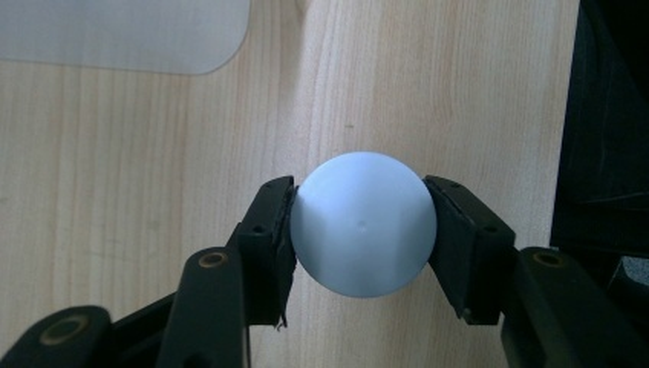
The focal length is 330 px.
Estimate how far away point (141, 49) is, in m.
0.176
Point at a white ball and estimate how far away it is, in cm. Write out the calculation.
Location: (363, 218)
Opposite edges: (291, 224), (435, 224)
Apparent span = 435 − 291 = 144 px
Physical span ≈ 3.9 cm
Distance from the camera = focal length × physical span / apparent span = 330 × 3.9 / 144 = 8.9 cm
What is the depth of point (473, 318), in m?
0.077
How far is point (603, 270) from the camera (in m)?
0.286
